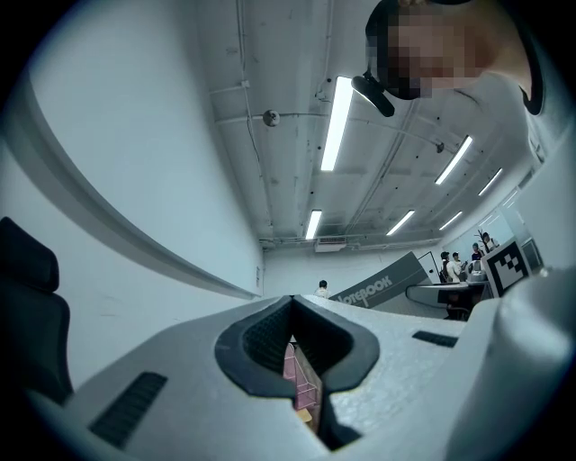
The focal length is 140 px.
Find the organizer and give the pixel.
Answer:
(302, 377)

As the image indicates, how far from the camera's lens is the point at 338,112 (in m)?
1.20

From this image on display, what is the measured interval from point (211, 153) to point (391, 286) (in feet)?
6.31

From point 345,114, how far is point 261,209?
2.42 meters

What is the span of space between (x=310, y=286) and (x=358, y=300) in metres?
4.51

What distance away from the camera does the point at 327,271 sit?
4591 millimetres

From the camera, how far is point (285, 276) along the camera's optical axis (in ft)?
14.78

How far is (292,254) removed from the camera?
4.89 metres

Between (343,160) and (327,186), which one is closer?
(343,160)

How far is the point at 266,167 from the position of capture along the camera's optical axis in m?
2.38

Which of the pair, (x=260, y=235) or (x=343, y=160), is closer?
(x=343, y=160)

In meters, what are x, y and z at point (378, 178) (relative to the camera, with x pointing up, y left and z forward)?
(1.134, -1.981, 2.618)

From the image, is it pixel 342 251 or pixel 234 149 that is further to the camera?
pixel 342 251

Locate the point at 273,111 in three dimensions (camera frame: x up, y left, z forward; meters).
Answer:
(1.318, 0.183, 1.225)

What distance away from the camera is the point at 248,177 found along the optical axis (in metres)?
2.33

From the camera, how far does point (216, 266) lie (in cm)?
150.9

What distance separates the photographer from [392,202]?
3740 mm

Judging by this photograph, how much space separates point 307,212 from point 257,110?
2702mm

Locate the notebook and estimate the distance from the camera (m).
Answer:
(378, 288), 0.223 m
